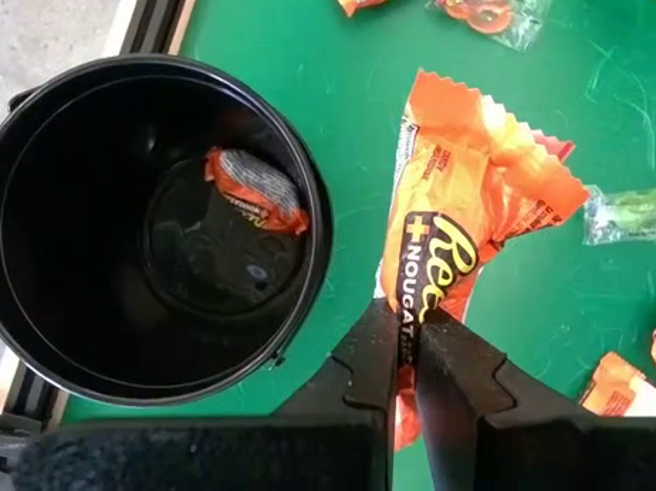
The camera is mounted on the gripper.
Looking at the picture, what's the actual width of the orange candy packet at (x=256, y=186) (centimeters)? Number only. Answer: 3.3
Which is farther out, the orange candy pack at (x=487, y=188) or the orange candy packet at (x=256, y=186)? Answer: orange candy packet
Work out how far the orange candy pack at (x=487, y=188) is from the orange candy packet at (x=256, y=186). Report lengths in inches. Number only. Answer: 7.8
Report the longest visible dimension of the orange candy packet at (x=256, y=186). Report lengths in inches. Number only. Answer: 2.8
